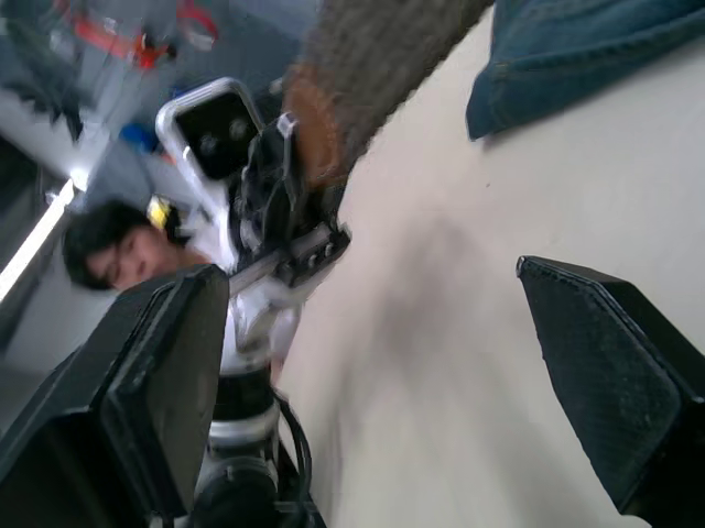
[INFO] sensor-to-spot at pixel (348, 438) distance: 34.5 cm
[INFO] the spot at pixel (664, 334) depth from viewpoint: 6.3 cm
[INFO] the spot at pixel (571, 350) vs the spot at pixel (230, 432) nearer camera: The spot at pixel (571, 350)
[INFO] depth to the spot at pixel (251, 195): 18.8 cm
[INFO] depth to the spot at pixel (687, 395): 5.4 cm
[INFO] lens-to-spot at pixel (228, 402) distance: 29.7 cm
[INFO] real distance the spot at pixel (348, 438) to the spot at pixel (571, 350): 29.6 cm
